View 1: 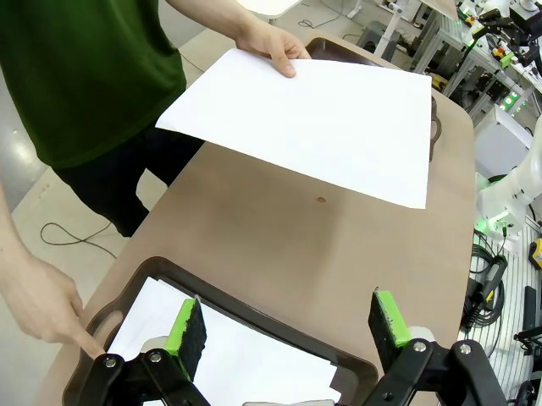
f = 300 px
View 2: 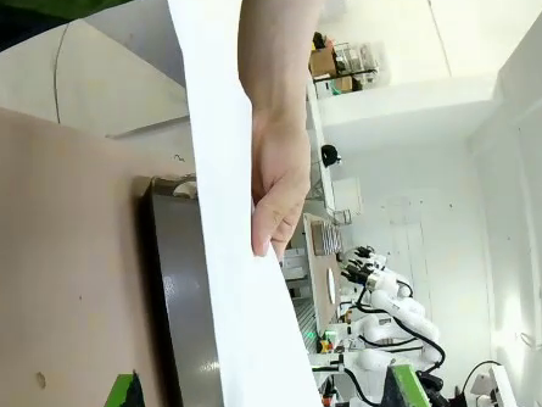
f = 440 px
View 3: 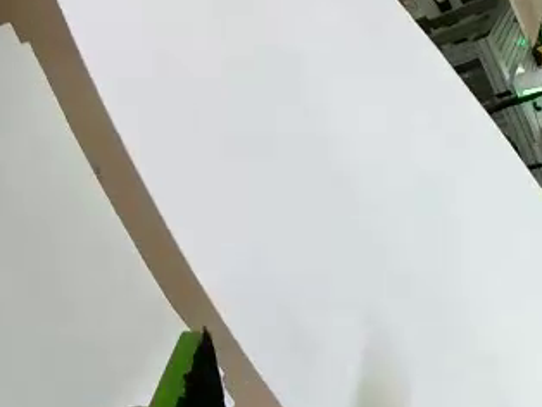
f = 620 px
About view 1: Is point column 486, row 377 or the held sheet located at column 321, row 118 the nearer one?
point column 486, row 377

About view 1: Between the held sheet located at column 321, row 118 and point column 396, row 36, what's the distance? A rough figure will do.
about 202 cm

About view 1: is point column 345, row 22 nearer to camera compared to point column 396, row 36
no

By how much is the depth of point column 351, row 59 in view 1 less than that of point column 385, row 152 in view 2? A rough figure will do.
439 cm

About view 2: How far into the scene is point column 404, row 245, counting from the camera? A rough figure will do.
about 500 cm

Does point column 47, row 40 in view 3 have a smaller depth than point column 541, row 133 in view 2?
yes

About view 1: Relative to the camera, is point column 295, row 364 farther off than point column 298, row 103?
yes

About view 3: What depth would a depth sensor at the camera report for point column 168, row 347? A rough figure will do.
about 42 cm

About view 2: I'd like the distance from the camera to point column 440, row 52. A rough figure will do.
about 445 cm

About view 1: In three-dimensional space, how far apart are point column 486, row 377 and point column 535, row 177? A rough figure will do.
about 86 cm

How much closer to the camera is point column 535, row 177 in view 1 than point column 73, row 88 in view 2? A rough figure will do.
116 cm

